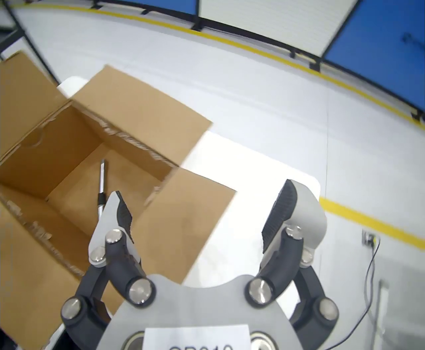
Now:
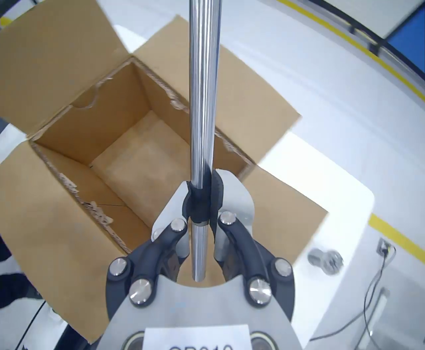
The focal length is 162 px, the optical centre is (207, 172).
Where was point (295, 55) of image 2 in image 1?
[244, 82]
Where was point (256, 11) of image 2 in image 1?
[206, 53]
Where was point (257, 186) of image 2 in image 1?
[177, 183]
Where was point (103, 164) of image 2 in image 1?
[57, 197]
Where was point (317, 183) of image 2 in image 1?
[262, 180]
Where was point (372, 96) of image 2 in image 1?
[319, 103]
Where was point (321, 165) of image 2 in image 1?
[263, 164]
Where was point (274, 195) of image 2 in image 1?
[191, 187]
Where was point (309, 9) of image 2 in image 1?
[251, 44]
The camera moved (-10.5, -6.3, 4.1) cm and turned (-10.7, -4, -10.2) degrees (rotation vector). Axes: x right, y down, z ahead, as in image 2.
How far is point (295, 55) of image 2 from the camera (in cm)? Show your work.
Same point in image 1: (244, 82)
Lens distortion: too large to triangulate
Depth ~ 132.0 cm
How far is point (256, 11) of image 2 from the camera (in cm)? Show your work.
Same point in image 1: (206, 53)
Lens distortion: too large to triangulate
Depth ~ 138.8 cm
